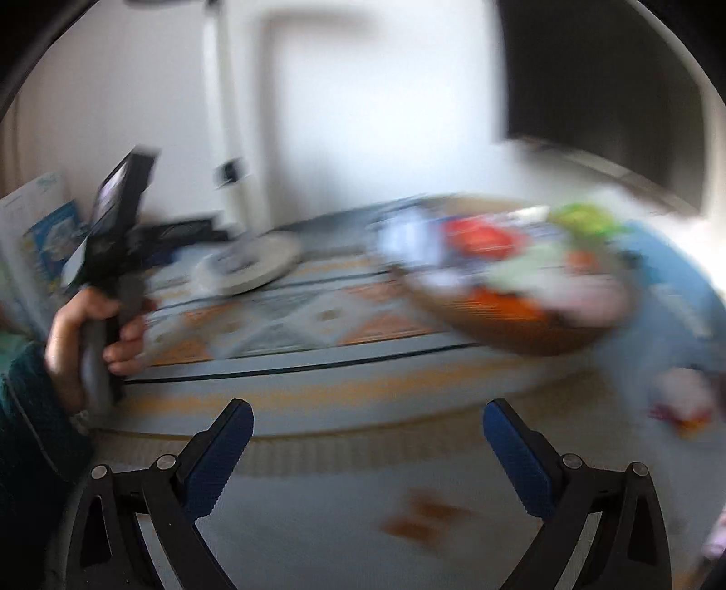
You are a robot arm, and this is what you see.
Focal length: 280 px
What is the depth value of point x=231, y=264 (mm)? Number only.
301
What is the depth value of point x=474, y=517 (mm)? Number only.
109
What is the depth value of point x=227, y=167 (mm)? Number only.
289
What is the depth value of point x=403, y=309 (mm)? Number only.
245
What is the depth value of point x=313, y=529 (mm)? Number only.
111
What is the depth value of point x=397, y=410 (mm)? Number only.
167
